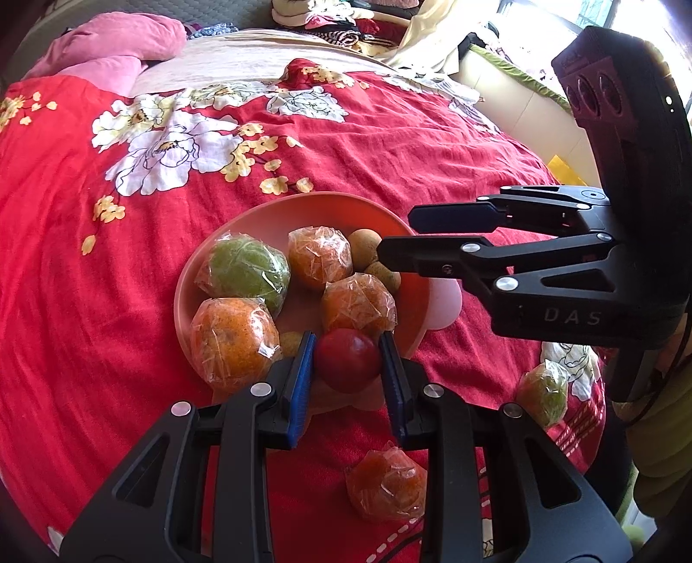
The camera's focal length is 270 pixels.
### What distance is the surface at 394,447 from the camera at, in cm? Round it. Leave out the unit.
12

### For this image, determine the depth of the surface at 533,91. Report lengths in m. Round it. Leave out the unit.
0.99

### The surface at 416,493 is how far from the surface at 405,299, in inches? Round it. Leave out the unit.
4

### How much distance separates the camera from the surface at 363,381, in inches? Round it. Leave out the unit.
4

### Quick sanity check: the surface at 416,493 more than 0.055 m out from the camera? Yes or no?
Yes.

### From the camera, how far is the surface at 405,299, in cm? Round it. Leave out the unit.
16

